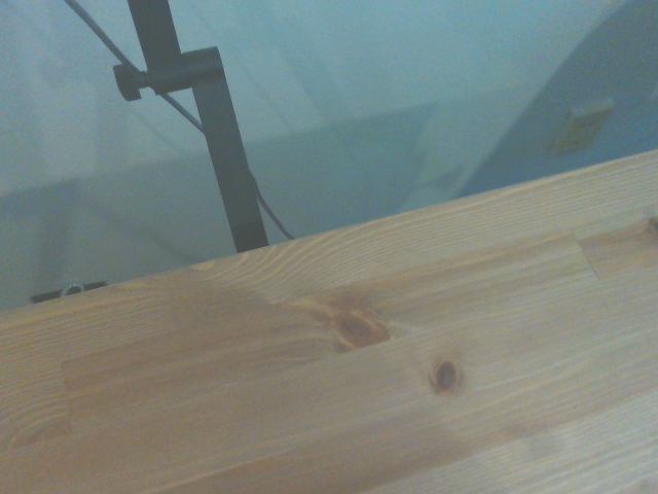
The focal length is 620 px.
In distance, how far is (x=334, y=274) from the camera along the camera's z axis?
423 millimetres

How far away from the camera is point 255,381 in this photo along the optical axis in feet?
1.262

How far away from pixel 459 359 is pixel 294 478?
12.6 cm

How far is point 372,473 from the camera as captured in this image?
0.361m

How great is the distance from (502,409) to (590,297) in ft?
0.343

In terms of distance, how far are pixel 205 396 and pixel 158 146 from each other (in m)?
0.497

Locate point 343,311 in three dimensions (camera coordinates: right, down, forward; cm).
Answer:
(1.2, 3.8, 41.0)

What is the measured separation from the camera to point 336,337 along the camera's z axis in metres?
0.401

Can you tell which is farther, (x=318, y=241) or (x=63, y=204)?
(x=63, y=204)

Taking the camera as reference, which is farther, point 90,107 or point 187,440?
point 90,107

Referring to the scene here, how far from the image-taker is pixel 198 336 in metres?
0.398

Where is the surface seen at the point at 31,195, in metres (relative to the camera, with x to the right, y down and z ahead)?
(-0.375, -0.076, 0.800)

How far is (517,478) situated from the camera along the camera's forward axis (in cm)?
36.4

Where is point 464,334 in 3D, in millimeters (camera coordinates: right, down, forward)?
(90, 53, 406)

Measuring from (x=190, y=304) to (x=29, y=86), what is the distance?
40.8 cm

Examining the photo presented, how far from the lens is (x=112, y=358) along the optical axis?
38.8 centimetres

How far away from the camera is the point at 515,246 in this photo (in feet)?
1.442

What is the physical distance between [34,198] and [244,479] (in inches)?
23.36

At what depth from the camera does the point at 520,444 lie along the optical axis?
0.374 metres

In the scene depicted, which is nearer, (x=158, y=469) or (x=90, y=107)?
(x=158, y=469)

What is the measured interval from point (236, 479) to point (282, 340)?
0.087 meters
